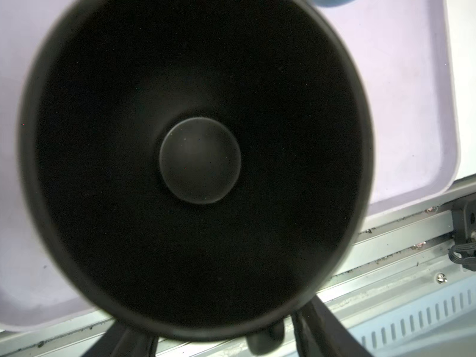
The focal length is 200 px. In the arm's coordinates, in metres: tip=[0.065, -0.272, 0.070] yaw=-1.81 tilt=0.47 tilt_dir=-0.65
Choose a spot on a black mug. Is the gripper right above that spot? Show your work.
Black mug: at (197, 160)
Spot straight below the gripper: (209, 241)
Gap right in the picture ≈ -0.009 m
Gap up in the picture ≈ 0.058 m
Picture right, in the arm's axes = (cos(yaw), sin(yaw)) = (cos(-1.81), sin(-1.81)) = (-0.237, -0.972)
Picture up, in the arm's axes = (-sin(yaw), cos(yaw)) = (0.972, -0.237)
Move = gap right · picture right + gap up · picture up = -0.009 · (-0.237, -0.972) + 0.058 · (0.972, -0.237) = (0.059, -0.005) m
Goal = tip + move = (0.065, -0.272) + (0.059, -0.005) = (0.124, -0.277) m
Length of the move = √(0.059² + (-0.005)²) = 0.059 m
Lined up (within 0.02 m)? 0.059 ≥ 0.02, so no
